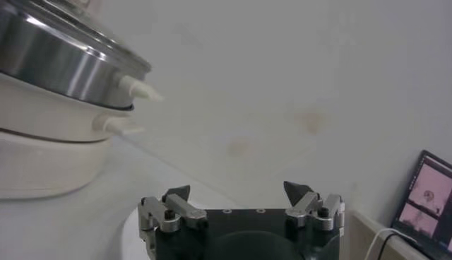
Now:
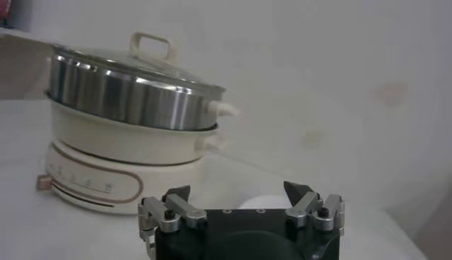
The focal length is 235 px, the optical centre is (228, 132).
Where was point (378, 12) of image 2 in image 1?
[317, 48]
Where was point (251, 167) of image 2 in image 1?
[171, 168]
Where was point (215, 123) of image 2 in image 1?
[130, 105]
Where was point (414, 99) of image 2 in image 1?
[331, 133]
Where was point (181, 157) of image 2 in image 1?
[75, 135]
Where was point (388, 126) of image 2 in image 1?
[306, 153]
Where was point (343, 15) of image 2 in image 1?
[289, 41]
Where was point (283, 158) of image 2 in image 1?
[206, 165]
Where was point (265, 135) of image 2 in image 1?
[193, 137]
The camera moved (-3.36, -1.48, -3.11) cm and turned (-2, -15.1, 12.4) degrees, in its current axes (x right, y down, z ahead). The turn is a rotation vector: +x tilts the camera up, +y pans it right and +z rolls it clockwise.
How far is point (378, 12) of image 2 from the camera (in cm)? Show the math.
In image 1: (317, 48)
Lens distortion: small
With the camera's turn undone = (317, 48) rotated by (2, 15.1, -12.4) degrees = (373, -1)
Disparity in y = -1 - 12 = -13 px
Pixels from centre = -1 - 132 = -133 px
Depth = (focal length × move down - pixels from centre × move ahead) / disparity = (235 × (-1.48) - (-133) × (-3.11)) / (-13) = (-347.8 - 413.63) / (-13) = -761.43 / (-13) = 58.6 cm
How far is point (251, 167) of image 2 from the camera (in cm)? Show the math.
In image 1: (171, 168)
Lens distortion: small
With the camera's turn undone = (171, 168) rotated by (2, 15.1, -12.4) degrees = (242, 163)
Disparity in x = 242 - 251 = -9 px, too small to triangulate
Depth by eye ≈ 72.1 cm
